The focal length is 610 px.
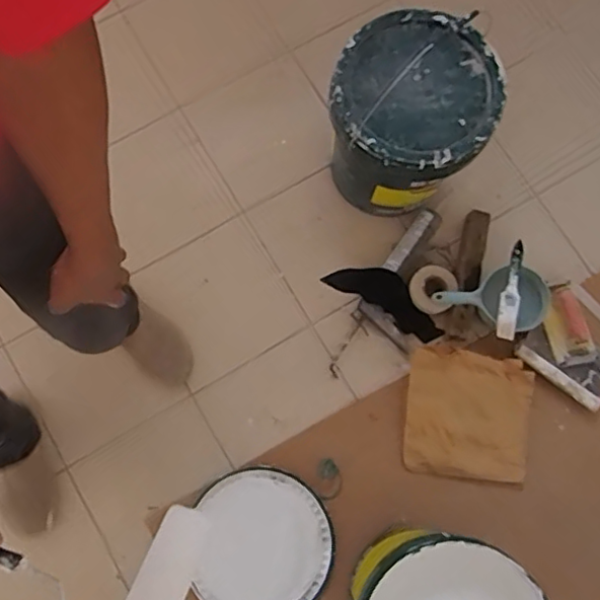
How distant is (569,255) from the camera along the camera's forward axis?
145.9 cm

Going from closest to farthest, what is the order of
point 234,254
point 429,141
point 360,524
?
point 429,141 < point 360,524 < point 234,254

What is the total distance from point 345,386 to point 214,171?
609 mm

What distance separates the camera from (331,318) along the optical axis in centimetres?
139.4

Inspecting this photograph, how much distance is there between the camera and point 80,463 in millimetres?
1310

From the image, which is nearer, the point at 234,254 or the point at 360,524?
the point at 360,524

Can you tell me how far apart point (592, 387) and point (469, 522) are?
0.404 meters

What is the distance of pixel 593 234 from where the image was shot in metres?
1.599

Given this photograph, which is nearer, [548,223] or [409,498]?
[409,498]

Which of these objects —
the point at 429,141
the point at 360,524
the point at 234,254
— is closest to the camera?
the point at 429,141

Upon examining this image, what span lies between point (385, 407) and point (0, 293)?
0.890 m

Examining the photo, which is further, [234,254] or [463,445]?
[234,254]

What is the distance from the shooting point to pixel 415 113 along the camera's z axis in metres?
1.159

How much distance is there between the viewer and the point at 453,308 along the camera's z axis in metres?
1.375

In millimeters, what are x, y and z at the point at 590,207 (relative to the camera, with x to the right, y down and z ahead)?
(748, -238, 1620)

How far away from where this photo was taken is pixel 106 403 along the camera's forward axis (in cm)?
134.7

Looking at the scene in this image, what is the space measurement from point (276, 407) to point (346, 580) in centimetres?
38.3

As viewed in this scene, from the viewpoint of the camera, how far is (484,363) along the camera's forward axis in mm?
1353

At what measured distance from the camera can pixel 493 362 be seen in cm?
135.0

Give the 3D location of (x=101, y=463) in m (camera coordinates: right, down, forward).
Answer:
(-0.436, 0.360, 1.319)

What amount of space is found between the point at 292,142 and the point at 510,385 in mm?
765

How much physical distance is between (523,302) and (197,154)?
83.5 cm

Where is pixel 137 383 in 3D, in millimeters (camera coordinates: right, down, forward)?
(-366, 188, 1355)
